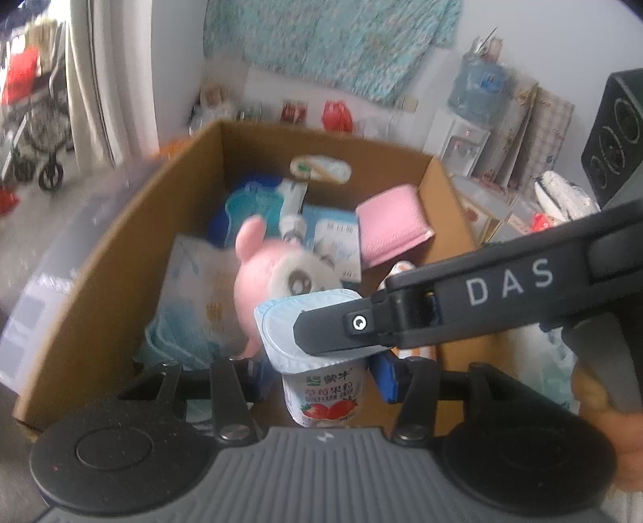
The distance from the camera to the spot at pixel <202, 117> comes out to 1.42 m.
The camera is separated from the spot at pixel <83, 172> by 1.09 m.
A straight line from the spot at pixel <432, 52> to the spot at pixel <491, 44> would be 0.37 m long.
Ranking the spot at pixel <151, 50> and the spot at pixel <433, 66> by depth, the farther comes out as the spot at pixel <433, 66>.
